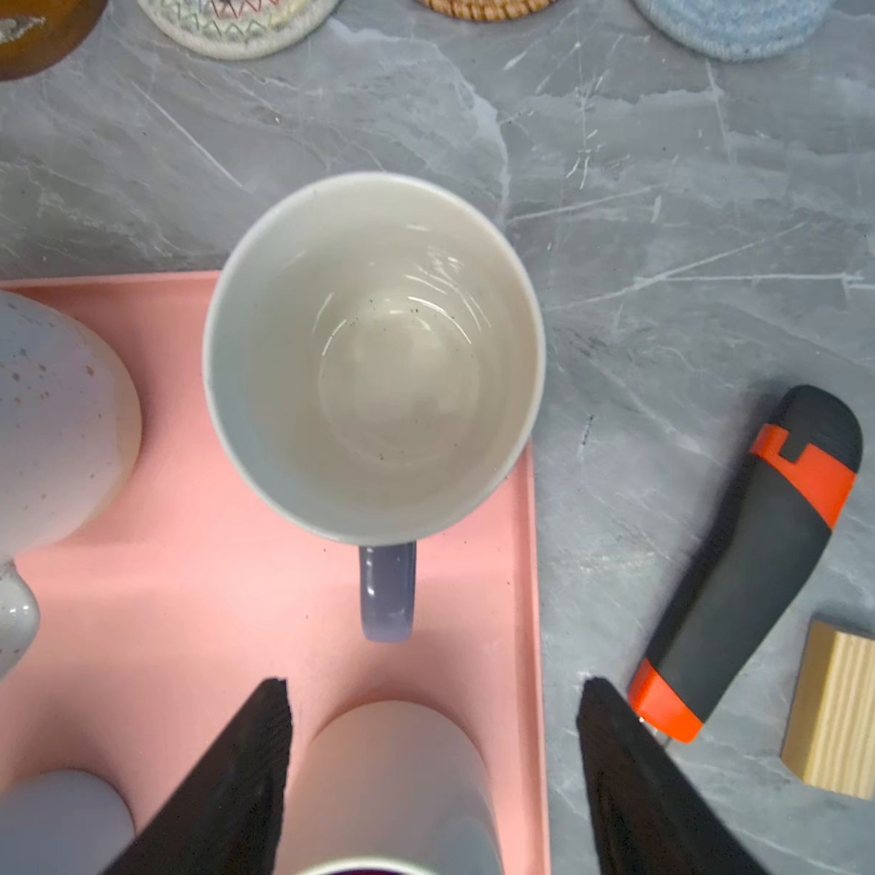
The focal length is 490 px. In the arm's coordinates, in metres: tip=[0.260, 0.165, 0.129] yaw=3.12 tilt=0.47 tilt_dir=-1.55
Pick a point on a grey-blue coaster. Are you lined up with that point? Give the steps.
Grey-blue coaster: pixel (758, 31)
Spot straight below the gripper: (444, 550)
Offset right in the image: about 0.133 m
Offset up in the image: about 0.204 m
Image right, in the arm's axes = (cos(yaw), sin(yaw)) = (cos(3.12), sin(3.12)) = (-1.000, 0.022)
Image up, in the arm's axes = (-sin(yaw), cos(yaw)) = (-0.022, -1.000)
Move = offset right * image right + offset up * image up = 0.133 * (-1.000, 0.022) + 0.204 * (-0.022, -1.000) = (-0.137, -0.201) m
Goal = tip + move = (0.260, 0.165) + (-0.137, -0.201) = (0.123, -0.036) m
Length of the move = sqrt((-0.137)^2 + (-0.201)^2) = 0.243 m
Lined up (within 0.02 m)? 0.243 >= 0.02, so no
